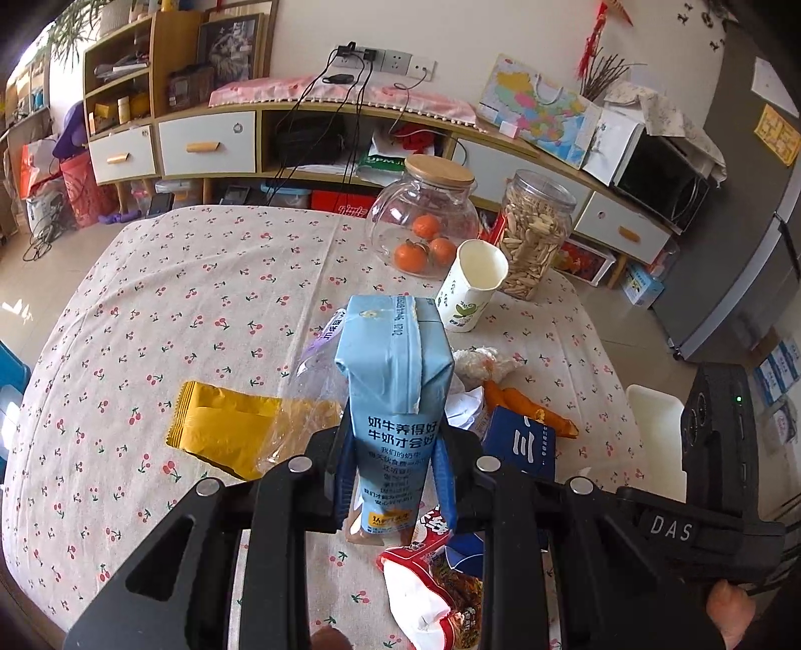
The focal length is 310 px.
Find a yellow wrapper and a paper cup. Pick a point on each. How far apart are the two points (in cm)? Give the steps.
Yellow wrapper: at (221, 430), depth ≈ 18.0 cm
Paper cup: at (476, 285), depth ≈ 27.0 cm
Difference in the image plane ≈ 22.2 cm
Depth difference = 27.0 − 18.0 = 9.0 cm
Total distance = √(difference in the image plane² + depth difference²) = √(22.2² + 9.0²) = 24.0 cm
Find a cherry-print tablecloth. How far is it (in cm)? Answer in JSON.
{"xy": [201, 300], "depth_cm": 28.7}
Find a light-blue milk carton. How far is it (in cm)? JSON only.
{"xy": [396, 370], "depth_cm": 8.3}
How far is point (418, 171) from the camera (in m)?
0.30
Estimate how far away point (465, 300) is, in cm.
27.9
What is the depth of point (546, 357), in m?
0.33
